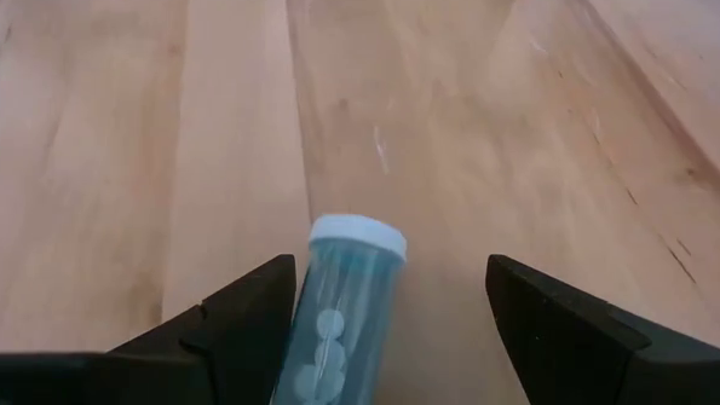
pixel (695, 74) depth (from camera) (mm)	153
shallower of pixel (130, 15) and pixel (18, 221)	pixel (18, 221)
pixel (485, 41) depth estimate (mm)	166
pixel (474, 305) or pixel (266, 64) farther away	pixel (266, 64)
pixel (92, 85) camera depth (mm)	161
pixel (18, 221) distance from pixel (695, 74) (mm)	255
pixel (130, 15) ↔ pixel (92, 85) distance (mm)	46
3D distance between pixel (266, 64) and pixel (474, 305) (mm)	124
